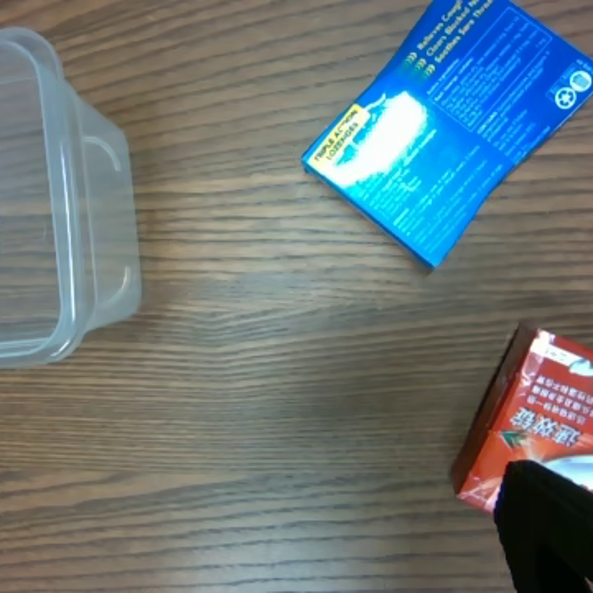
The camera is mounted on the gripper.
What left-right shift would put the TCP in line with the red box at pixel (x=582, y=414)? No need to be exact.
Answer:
About 149 millimetres right.
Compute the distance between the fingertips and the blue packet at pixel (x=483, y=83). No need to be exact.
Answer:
Approximately 220 millimetres.
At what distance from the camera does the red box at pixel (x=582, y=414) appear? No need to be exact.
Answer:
Roughly 228 millimetres.
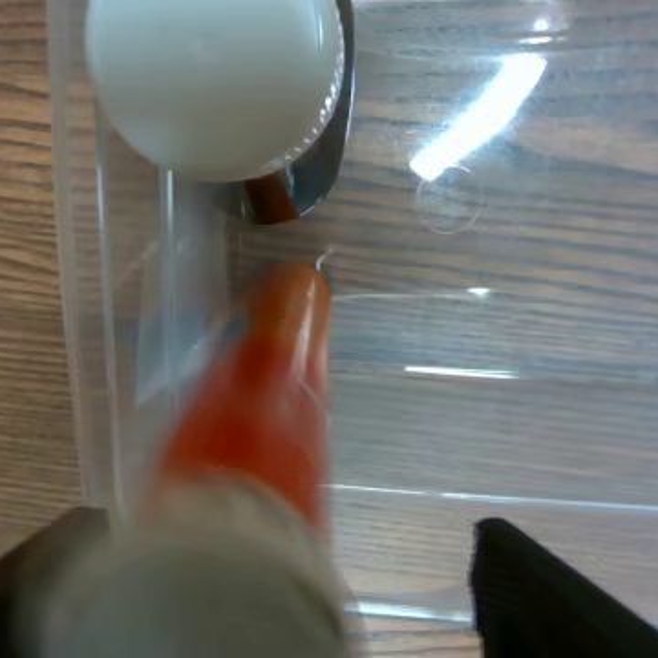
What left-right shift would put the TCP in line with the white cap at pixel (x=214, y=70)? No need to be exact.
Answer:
About 7 millimetres left.
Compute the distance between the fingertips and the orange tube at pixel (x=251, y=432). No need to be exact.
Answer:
Approximately 22 millimetres.
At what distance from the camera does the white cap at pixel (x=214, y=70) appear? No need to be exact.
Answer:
Roughly 66 millimetres.
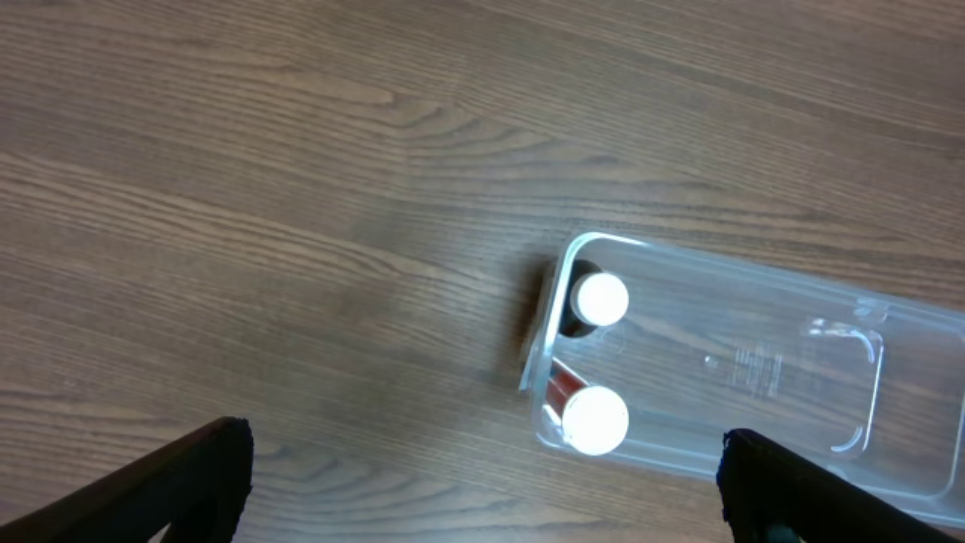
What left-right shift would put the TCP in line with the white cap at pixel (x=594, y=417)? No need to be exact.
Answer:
About 56 millimetres right.
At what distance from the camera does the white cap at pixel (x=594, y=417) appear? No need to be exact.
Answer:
Roughly 246 millimetres.
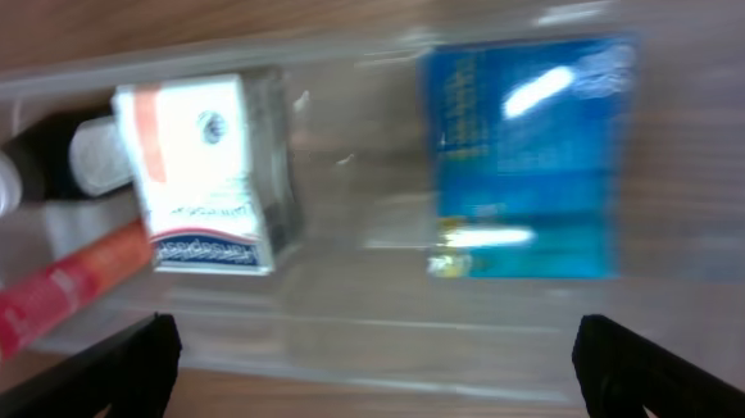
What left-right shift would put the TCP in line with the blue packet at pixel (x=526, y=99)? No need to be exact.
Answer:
About 66 millimetres right.
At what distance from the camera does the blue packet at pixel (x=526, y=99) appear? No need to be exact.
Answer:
Roughly 177 millimetres.
